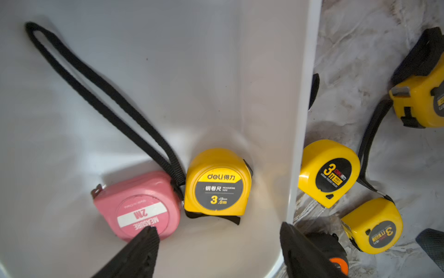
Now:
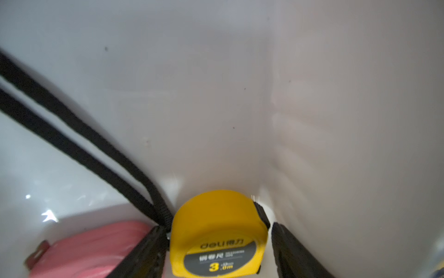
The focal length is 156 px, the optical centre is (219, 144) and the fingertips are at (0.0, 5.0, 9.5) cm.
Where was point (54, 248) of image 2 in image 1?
[105, 190]
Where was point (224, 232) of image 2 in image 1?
[223, 168]
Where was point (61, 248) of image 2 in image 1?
[110, 189]
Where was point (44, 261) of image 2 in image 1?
[102, 194]
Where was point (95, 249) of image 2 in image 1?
[133, 186]
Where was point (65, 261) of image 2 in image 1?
[114, 193]
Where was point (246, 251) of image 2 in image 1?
[236, 188]
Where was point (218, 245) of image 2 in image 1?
[218, 178]
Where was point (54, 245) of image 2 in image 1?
[104, 189]
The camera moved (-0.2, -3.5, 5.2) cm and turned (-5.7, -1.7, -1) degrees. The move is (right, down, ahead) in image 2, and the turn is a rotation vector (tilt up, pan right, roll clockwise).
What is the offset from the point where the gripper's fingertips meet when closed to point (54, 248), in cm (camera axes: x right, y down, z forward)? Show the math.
Match in image 1: (105, 190)
Lens distortion: small
Corrected for the turn = (105, 190) rotated by (5.7, 1.7, 1) degrees = (114, 171)
Parallax in y = 171 - 248 = -77 px
Pixels from centre = 171 - 144 = 27 px
Depth = (focal length × move down - pixels from centre × move ahead) / parallax = (156 × (-3.5) - 27 × 5.2) / (-77) = (-546 - 140.4) / (-77) = -686.4 / (-77) = 8.9 cm
Right of the camera ≈ -9.5 cm
Down from the camera ≈ 5.5 cm
From the fingertips = (right, down, depth) - fingertips = (-9.5, 5.5, 8.9) - (0.0, 5.0, 9.5) = (-9.5, 0.5, -0.6) cm
Between the fingers? no
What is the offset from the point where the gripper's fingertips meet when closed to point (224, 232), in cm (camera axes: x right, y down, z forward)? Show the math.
Match in image 1: (223, 168)
Lens distortion: small
Corrected for the turn = (223, 168) rotated by (5.7, 1.7, 1) degrees = (227, 152)
Parallax in y = 152 - 232 = -80 px
Pixels from centre = 152 - 144 = 8 px
Depth = (focal length × move down - pixels from centre × move ahead) / parallax = (156 × (-3.5) - 8 × 5.2) / (-80) = (-546 - 41.6) / (-80) = -587.6 / (-80) = 7.3 cm
Right of the camera ≈ 0.2 cm
Down from the camera ≈ 3.9 cm
From the fingertips = (right, down, depth) - fingertips = (0.2, 3.9, 7.3) - (0.0, 5.0, 9.5) = (0.2, -1.1, -2.2) cm
Between the fingers? no
